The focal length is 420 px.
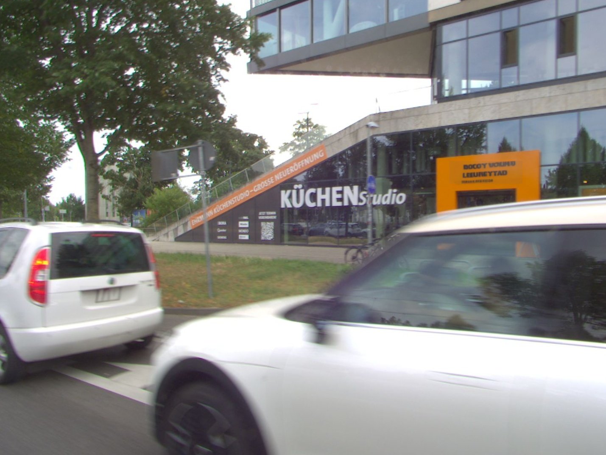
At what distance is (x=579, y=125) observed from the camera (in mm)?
15060

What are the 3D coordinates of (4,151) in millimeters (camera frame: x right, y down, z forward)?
(-10538, -2584, 15395)

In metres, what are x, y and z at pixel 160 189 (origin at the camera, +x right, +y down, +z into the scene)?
(-23.67, -6.18, 71.02)

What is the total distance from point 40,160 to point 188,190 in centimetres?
4607

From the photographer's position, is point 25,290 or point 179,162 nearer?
point 25,290

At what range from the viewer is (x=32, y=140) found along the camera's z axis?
1691cm

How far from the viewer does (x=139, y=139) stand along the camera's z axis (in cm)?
1252

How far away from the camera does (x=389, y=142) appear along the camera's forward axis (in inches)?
1331

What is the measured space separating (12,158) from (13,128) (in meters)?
2.06

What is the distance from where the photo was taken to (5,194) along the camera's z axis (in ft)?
142

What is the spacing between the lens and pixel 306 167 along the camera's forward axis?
22602mm

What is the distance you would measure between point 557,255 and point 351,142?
1980 cm

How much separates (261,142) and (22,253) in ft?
29.9

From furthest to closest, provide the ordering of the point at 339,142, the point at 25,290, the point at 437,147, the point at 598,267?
the point at 437,147 → the point at 339,142 → the point at 25,290 → the point at 598,267

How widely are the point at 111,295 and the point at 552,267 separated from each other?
4.46m

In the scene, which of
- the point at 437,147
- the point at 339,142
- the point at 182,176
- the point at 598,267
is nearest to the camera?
the point at 598,267

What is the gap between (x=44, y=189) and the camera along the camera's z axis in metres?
48.0

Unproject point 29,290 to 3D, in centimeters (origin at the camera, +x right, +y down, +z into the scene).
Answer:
(-265, 59, 421)

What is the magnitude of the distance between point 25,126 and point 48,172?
86.0 inches

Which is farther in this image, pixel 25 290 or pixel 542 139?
pixel 542 139

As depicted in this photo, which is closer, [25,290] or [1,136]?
[25,290]

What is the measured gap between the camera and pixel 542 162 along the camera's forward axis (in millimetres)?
15846

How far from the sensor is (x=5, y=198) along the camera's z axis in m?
43.0
